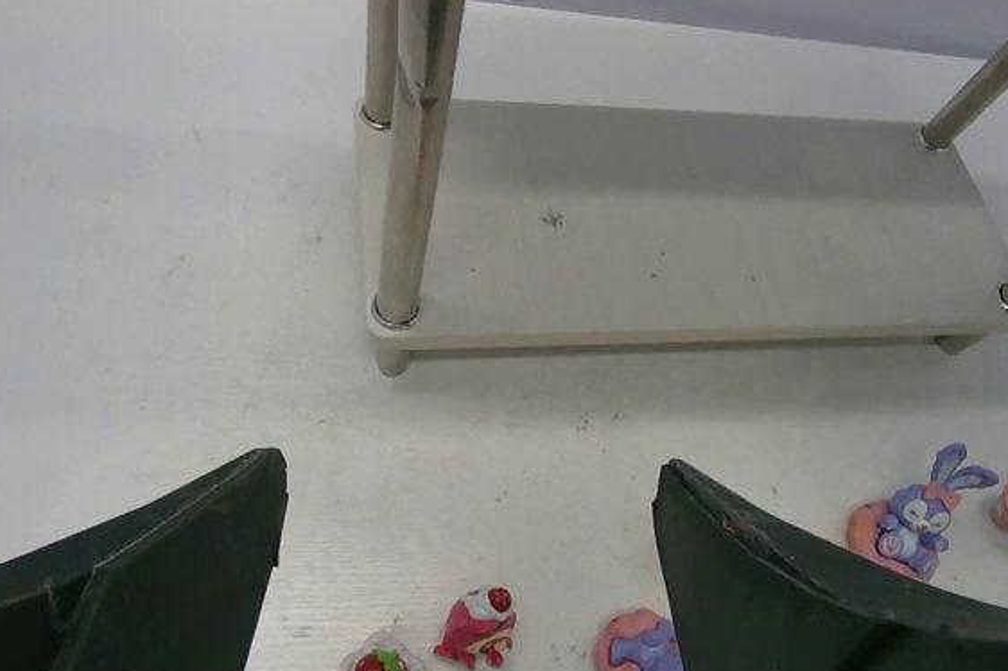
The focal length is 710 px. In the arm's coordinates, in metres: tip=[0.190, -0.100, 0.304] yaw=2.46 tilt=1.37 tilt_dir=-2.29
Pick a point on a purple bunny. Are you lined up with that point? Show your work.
Purple bunny: pixel (919, 515)
Going straight down, the gripper lands at: (397, 640)
Error right in the picture: about 0.330 m
Error up in the picture: about 0.087 m
Picture right, in the arm's axes = (cos(yaw), sin(yaw)) = (cos(2.46), sin(2.46)) = (-0.777, 0.630)
Picture up, in the arm's axes = (-sin(yaw), cos(yaw)) = (-0.630, -0.777)
Move = error right * picture right + error up * picture up = 0.330 * (-0.777, 0.630) + 0.087 * (-0.630, -0.777) = (-0.311, 0.140) m
Goal = tip + move = (0.190, -0.100) + (-0.311, 0.140) = (-0.121, 0.040) m
Distance to move = sqrt((-0.311)^2 + 0.140^2) = 0.341 m
Lined up (within 0.02 m)? 0.341 >= 0.02, so no
